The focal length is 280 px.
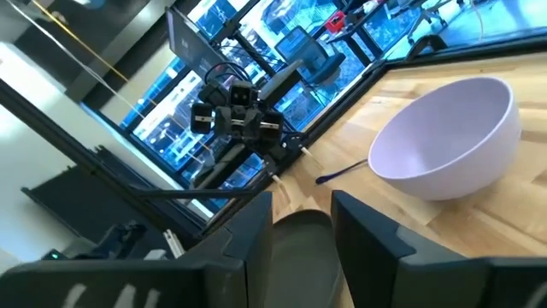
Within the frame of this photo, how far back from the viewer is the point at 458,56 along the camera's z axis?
499mm

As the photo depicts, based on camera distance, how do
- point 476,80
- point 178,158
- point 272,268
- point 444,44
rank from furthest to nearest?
point 178,158 → point 444,44 → point 272,268 → point 476,80

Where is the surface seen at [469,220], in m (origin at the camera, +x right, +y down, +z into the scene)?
(0.186, 0.064, 0.267)

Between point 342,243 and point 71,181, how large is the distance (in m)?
3.70

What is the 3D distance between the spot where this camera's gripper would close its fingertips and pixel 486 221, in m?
0.24

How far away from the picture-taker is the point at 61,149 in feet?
2.22

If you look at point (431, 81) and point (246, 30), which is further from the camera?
point (246, 30)

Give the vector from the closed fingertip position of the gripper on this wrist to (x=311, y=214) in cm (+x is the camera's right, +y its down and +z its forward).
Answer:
(4.0, 7.4, 31.7)

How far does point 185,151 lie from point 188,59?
2607 mm

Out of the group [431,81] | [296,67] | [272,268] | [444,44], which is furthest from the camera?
[296,67]

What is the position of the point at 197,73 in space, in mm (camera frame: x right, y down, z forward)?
(-439, -441, 1499)

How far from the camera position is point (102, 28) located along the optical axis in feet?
10.53

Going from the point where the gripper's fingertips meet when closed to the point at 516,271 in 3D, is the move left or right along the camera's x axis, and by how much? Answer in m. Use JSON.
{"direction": "right", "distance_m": 0.019}

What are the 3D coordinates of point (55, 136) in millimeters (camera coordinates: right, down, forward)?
(-548, -44, 670)

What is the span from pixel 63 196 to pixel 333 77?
3.31m

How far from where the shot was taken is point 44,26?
3107mm

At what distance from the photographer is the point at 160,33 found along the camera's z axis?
3.51 metres

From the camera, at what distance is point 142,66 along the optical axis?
3.57m

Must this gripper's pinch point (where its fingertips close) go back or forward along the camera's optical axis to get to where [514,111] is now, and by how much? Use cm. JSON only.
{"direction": "forward", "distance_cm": 12.6}

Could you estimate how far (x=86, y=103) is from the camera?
353.5 centimetres

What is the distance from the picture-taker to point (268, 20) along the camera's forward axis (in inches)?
139.74

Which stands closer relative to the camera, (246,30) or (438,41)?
(438,41)

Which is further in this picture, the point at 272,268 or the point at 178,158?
the point at 178,158

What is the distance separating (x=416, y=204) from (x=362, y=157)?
0.596 feet

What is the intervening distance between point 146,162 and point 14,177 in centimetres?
129.6

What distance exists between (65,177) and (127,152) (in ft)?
2.47

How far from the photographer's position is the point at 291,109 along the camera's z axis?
3588mm
